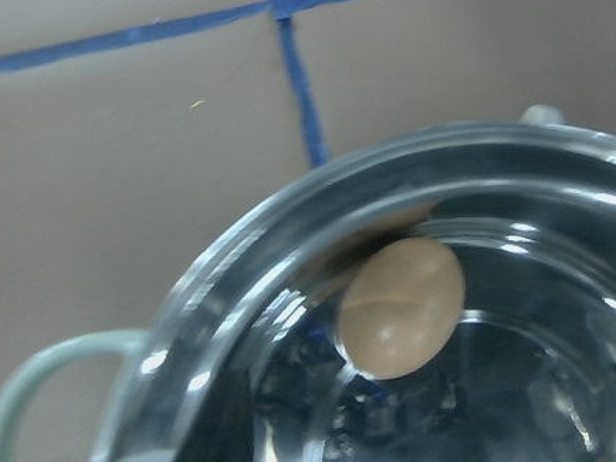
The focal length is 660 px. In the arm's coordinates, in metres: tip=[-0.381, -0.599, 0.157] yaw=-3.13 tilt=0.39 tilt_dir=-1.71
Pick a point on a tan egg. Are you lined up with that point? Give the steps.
Tan egg: at (399, 316)
Going straight down, the gripper lands at: (391, 372)
Offset right in the image ≈ 0.002 m
Offset up in the image ≈ 0.021 m
Image right, in the arm's axes = (cos(yaw), sin(yaw)) = (cos(-3.13), sin(-3.13)) = (-1.000, -0.012)
Image up, in the arm's axes = (-sin(yaw), cos(yaw)) = (0.012, -1.000)
Move = offset right × image right + offset up × image up = 0.002 × (-1.000, -0.012) + 0.021 × (0.012, -1.000) = (-0.002, -0.021) m
Target = tip + move = (-0.381, -0.599) + (-0.002, -0.021) = (-0.383, -0.620) m
Length of the move = √((-0.002)² + (-0.021)²) = 0.021 m
Lined up (within 0.02 m)? 0.021 ≥ 0.02, so no
